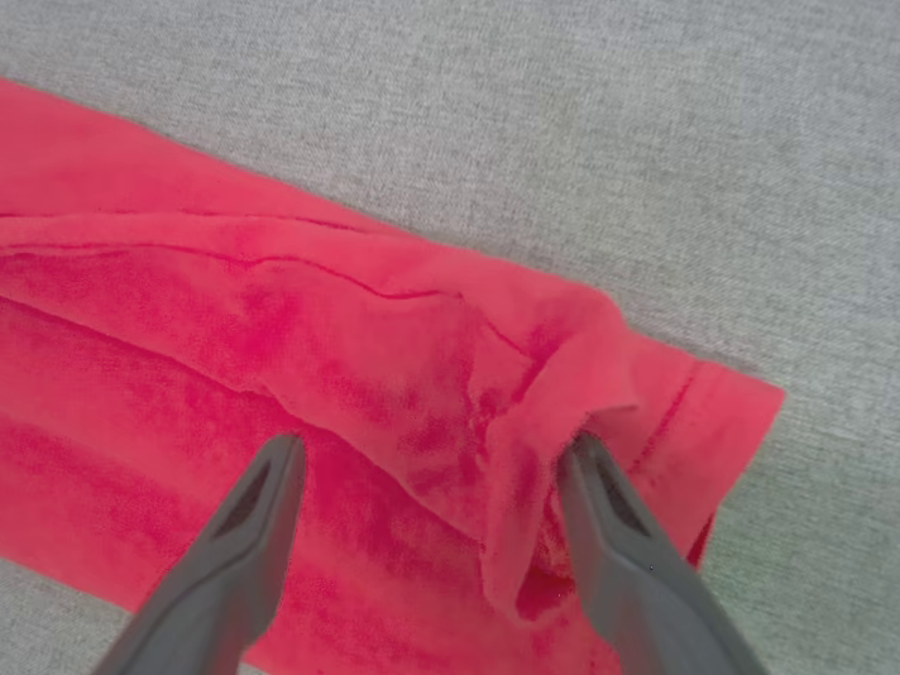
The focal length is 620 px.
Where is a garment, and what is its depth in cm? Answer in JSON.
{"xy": [9, 316], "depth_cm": 16.5}
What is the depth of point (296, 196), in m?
0.161
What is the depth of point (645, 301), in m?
0.153
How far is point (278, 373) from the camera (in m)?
0.145
